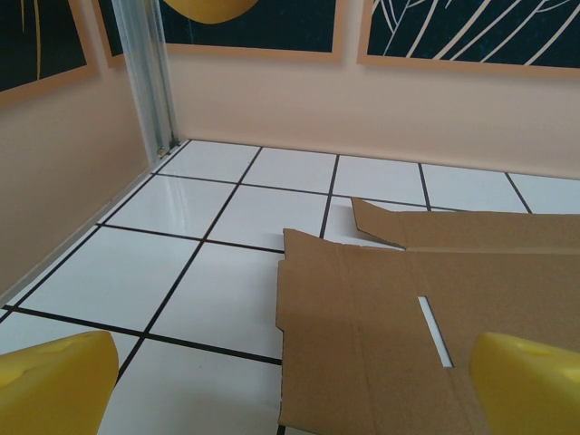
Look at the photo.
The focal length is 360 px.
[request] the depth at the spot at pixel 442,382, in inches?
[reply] That's 8.2 inches.
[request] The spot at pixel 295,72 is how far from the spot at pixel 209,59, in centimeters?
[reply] Straight line: 11.3 centimeters.
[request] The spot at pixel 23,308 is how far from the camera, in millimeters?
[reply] The camera is 246 millimeters from the spot at pixel 23,308.
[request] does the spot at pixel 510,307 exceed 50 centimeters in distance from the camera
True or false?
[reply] false
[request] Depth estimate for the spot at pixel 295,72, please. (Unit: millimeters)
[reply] Roughly 448 millimeters from the viewpoint.
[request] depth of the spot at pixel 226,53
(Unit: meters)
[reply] Depth: 0.451 meters.
